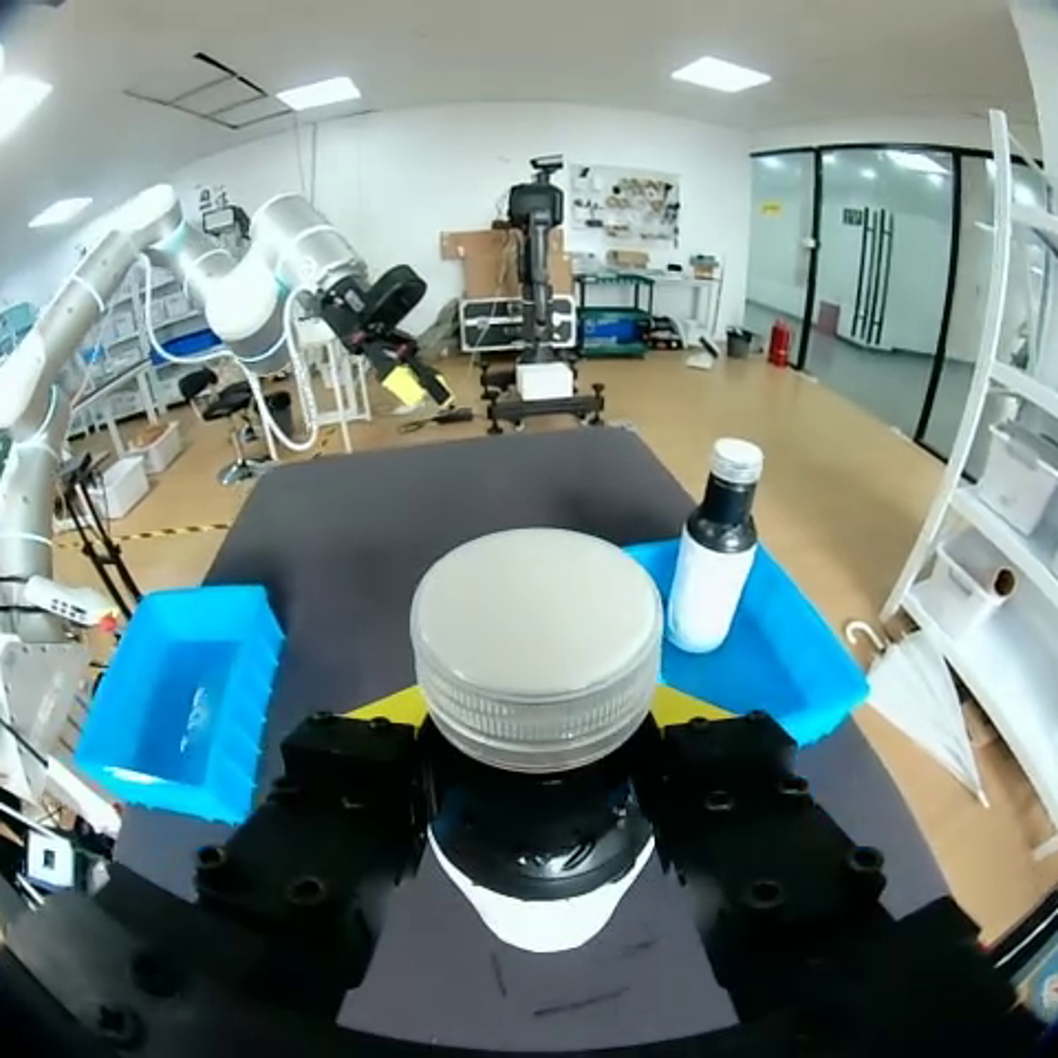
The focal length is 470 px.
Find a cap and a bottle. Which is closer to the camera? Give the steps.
Cap: at (534, 622), depth ≈ 7.7 cm
Bottle: at (721, 534), depth ≈ 35.1 cm
Depths: 7.7 < 35.1
Closer to the camera: cap
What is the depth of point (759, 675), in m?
0.39
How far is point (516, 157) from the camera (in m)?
3.28
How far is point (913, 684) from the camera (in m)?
1.04
